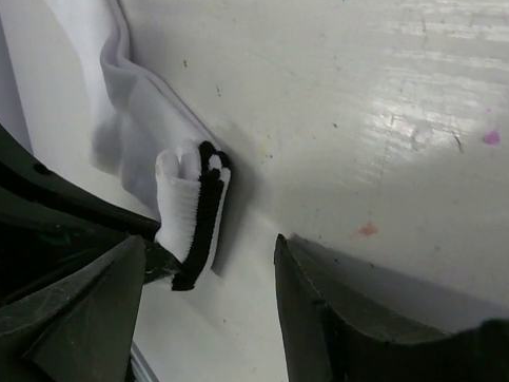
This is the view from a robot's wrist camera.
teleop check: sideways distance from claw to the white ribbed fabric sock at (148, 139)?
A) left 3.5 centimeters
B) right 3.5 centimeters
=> A
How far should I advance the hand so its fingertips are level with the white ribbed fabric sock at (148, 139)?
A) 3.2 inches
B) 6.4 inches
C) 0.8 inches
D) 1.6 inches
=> A
